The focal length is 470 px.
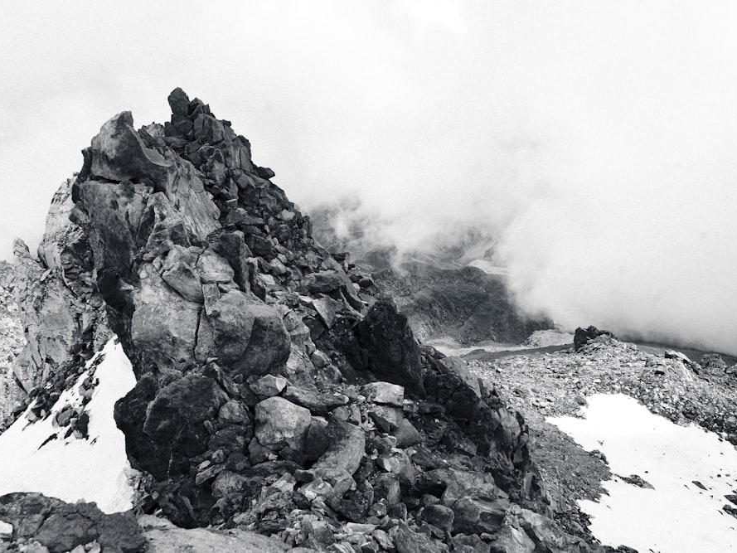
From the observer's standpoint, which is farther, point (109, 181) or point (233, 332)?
point (109, 181)

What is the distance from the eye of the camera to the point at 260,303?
751 inches

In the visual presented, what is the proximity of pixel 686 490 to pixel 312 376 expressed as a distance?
33.2m

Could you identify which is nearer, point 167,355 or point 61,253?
point 167,355

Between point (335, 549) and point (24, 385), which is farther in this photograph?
point (24, 385)

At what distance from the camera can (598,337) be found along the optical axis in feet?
232

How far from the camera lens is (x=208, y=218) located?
1052 inches

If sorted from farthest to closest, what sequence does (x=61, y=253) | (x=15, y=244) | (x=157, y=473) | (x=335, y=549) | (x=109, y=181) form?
(x=15, y=244) > (x=61, y=253) > (x=109, y=181) > (x=157, y=473) > (x=335, y=549)

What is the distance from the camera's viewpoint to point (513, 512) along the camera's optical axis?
16.0m

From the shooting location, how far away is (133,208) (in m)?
23.9

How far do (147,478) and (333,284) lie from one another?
12.5m

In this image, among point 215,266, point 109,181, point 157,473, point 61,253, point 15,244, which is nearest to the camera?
point 157,473

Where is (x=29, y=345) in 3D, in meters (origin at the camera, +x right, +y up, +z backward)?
(-29.06, -5.90, -40.08)

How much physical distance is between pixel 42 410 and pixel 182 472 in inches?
767

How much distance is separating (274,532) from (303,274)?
1651cm

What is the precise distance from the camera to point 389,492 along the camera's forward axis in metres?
14.4

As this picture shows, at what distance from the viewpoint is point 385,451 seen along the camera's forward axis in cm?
1623

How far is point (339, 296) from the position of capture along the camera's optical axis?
2574 centimetres

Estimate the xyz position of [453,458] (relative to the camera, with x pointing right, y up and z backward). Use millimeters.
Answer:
(3488, -7535, -19213)

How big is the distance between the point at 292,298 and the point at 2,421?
1160 inches

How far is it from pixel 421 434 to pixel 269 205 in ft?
63.5

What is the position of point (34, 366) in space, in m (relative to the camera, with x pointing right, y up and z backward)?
(-28.30, -7.59, -39.61)

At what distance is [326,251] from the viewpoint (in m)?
31.2
